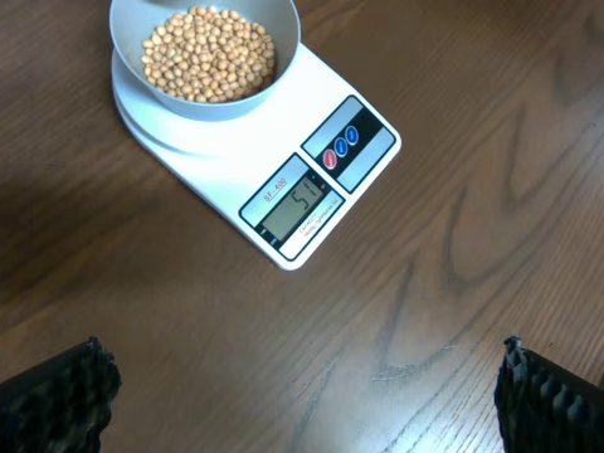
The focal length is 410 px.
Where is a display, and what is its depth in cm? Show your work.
Location: (302, 199)
Edge pixels: (271, 232), (314, 185)
Span in pixels = √((314 - 271)² + (232 - 185)²) = 64 px
Actual span ≈ 5.0 cm
Depth = focal length · actual span / span in pixels = 410 · 5.0 / 64 = 32.0 cm
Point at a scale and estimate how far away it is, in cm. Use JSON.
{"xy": [283, 164], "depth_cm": 31.4}
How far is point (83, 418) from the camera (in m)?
0.087
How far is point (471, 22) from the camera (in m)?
0.411
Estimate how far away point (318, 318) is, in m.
0.314
